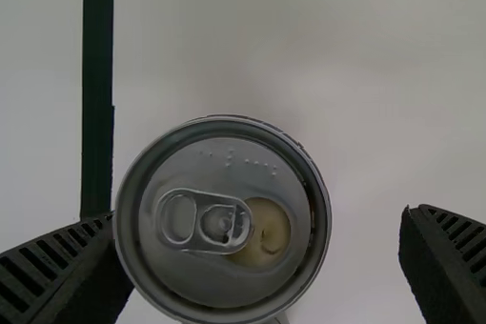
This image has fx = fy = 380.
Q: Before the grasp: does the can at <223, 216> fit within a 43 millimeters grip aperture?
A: nope
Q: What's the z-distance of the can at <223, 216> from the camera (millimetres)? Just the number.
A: 94
